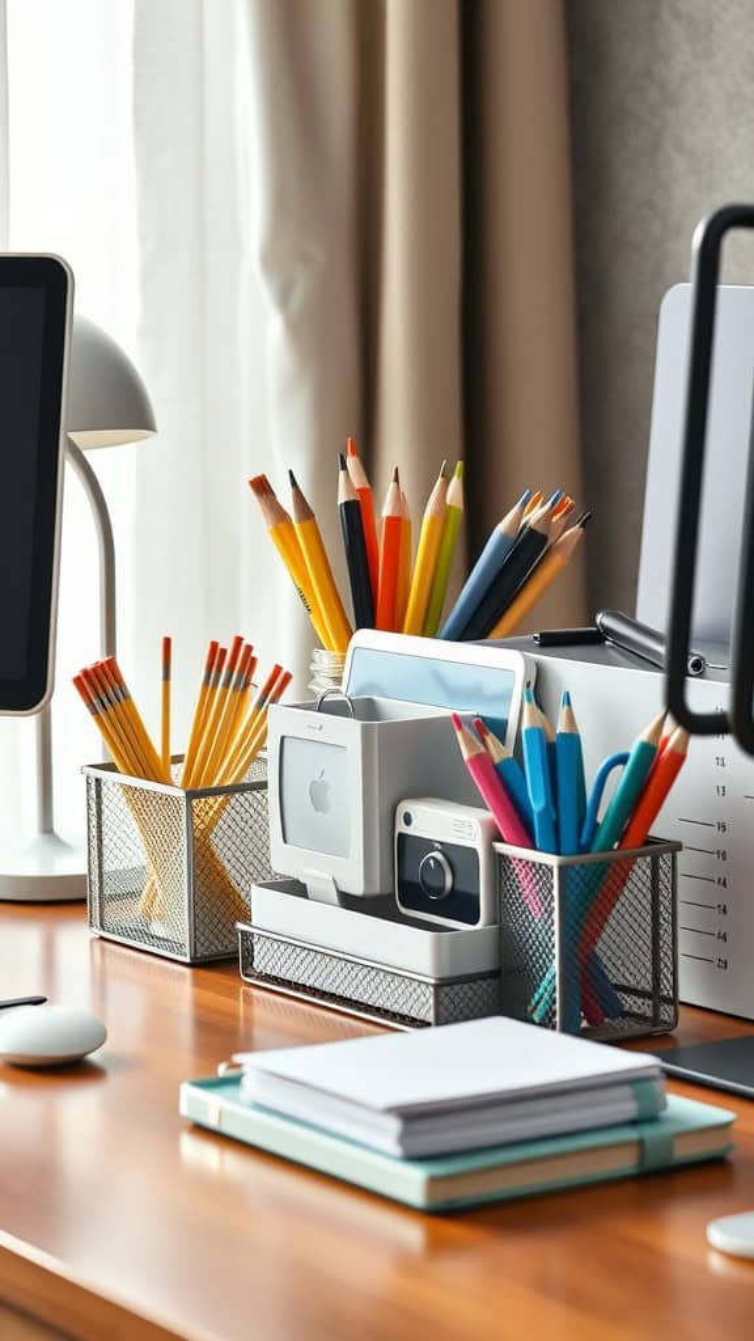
What's the camera depth reading for the teal notebook at column 470, row 1168?

It's 3.4 ft away.

Tell me the distance from the viewpoint to the wire mesh pencil holder at column 174, row 859.

Roughly 4.4 ft.

camera to the desk accessory tray at column 369, row 973 distance pls

It's about 4.1 ft away.

What's the camera's distance to pixel column 708, row 134?

Close to 5.7 ft.

Checking: how far is the yellow pencil at column 320, row 570 from the desk accessory tray at column 369, row 973?

Estimated: 0.8 ft.

Which one is more distant from the lens: pixel column 77, row 624 or the yellow pencil at column 320, row 570?

The more distant is pixel column 77, row 624.

what is distance of pixel column 579, row 959 to the camera

Approximately 3.9 ft.

Estimate depth: pixel column 491, row 588.

Estimated at 4.5 ft.

